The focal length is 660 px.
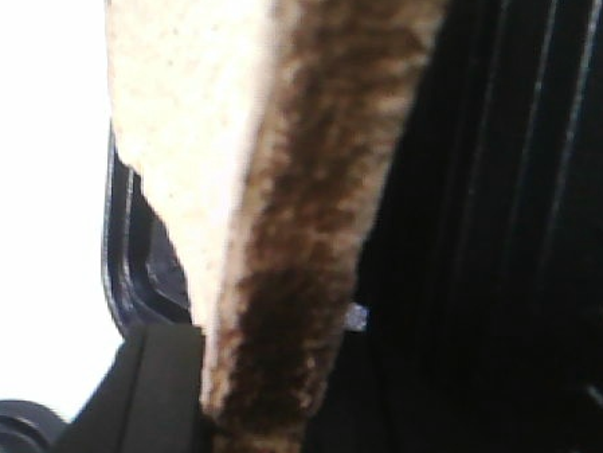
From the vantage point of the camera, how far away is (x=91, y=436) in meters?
0.083

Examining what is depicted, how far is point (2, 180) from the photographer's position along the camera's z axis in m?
0.445

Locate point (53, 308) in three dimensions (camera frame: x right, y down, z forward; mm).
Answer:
(-149, 49, 387)

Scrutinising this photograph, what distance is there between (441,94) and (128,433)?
8.0 centimetres

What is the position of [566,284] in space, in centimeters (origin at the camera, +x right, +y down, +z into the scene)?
(4.2, 0.9, 11.0)

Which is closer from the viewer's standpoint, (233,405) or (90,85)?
(233,405)

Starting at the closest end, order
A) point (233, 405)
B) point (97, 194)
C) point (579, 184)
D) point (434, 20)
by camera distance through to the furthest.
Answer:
point (434, 20) < point (233, 405) < point (579, 184) < point (97, 194)

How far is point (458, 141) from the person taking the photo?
121 mm

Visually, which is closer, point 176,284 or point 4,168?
point 176,284

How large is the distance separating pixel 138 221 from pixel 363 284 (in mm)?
92

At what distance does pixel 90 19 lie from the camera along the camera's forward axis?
340 millimetres

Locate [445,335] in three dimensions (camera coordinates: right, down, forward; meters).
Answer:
(0.027, 0.020, 0.125)

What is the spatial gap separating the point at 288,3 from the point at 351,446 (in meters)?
0.054

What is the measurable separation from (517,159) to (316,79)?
0.058m

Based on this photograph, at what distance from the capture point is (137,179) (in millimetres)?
205

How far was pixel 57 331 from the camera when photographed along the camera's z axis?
38.3 cm

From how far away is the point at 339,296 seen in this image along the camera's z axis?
8.0 cm

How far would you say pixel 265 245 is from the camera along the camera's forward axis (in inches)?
3.00

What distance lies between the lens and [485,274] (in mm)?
119

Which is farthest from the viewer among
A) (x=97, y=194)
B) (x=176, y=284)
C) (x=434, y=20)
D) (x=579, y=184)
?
(x=97, y=194)

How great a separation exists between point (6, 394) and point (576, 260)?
17.09 inches

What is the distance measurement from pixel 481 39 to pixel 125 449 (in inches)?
3.44

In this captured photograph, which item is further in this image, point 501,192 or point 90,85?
point 90,85
